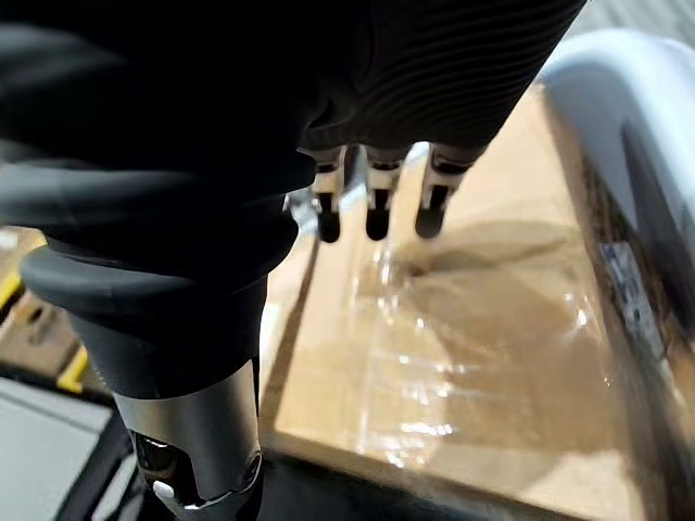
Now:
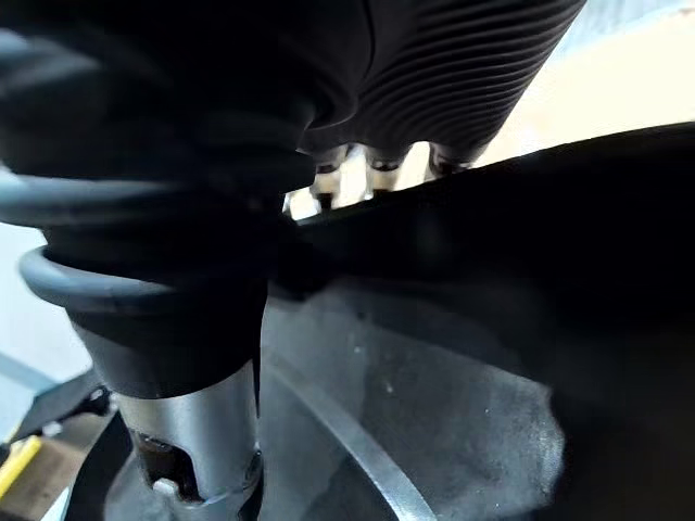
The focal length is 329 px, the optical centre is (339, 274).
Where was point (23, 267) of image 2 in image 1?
on the gripper
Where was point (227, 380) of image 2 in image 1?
on the gripper
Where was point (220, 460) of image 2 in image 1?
on the gripper
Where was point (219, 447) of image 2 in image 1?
on the gripper
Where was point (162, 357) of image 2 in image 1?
on the gripper
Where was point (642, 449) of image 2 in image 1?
out of view
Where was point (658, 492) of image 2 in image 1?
out of view
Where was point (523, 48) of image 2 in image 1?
on the gripper
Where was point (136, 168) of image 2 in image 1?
on the gripper
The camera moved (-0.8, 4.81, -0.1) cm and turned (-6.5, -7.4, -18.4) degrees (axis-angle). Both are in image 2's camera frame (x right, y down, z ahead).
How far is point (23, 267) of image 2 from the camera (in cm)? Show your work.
Same point in image 1: it moves with the camera, so can't triangulate
Depth ≈ 5.3 cm
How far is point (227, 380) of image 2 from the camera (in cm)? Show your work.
Same point in image 1: it moves with the camera, so can't triangulate
Depth ≈ 7.0 cm
